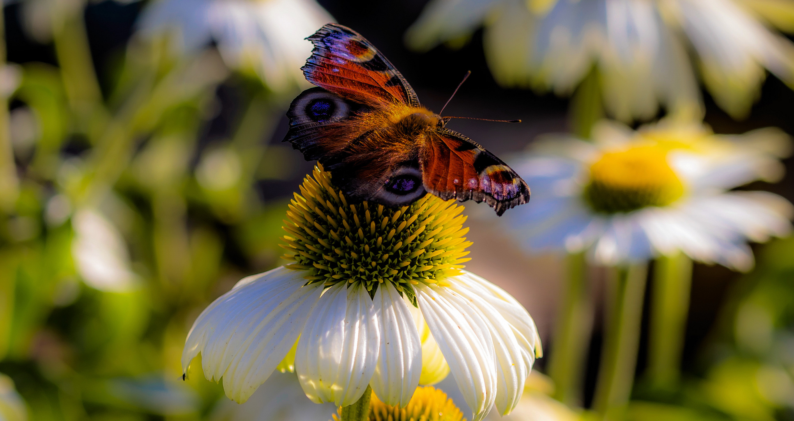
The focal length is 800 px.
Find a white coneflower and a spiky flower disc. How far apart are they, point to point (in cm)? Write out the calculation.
White coneflower: pixel (369, 309), depth ≈ 14.9 cm
Spiky flower disc: pixel (372, 239), depth ≈ 15.7 cm
Offset in the image plane ≈ 1.3 cm
Depth offset = 15.7 - 14.9 = 0.8 cm
Straight-line distance = √(offset in the image plane² + depth offset²) = √(1.3² + 0.8²) = 1.5 cm
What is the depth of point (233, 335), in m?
0.146
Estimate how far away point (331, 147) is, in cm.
15.7
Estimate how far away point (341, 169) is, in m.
0.150
